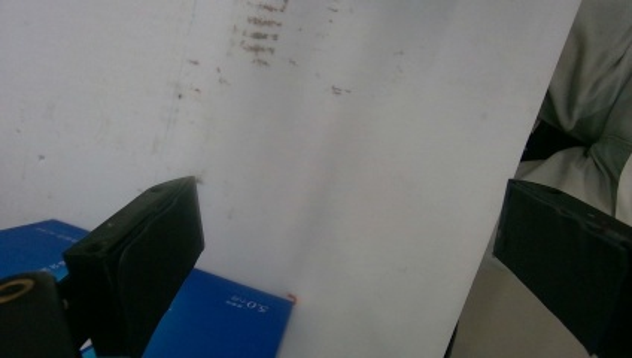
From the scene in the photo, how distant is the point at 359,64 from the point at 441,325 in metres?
0.238

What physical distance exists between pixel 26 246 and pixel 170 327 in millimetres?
140

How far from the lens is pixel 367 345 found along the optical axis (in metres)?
0.293

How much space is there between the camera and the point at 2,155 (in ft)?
0.996

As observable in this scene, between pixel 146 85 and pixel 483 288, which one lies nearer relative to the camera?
pixel 146 85

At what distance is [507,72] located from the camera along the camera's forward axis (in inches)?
10.18

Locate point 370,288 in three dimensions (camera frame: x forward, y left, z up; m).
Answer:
(0.287, -0.048, -0.097)

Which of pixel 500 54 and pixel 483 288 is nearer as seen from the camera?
pixel 500 54

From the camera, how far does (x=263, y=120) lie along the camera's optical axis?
10.98 inches

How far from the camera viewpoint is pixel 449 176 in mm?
271

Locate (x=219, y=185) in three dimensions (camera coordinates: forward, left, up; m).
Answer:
(0.288, 0.086, -0.006)

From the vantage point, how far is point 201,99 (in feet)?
0.923

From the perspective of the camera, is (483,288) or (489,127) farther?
(483,288)

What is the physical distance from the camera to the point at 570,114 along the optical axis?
0.413 metres

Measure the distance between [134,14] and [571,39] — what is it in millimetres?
461

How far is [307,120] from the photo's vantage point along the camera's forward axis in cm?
27.6

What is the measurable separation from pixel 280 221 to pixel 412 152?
5.02 inches
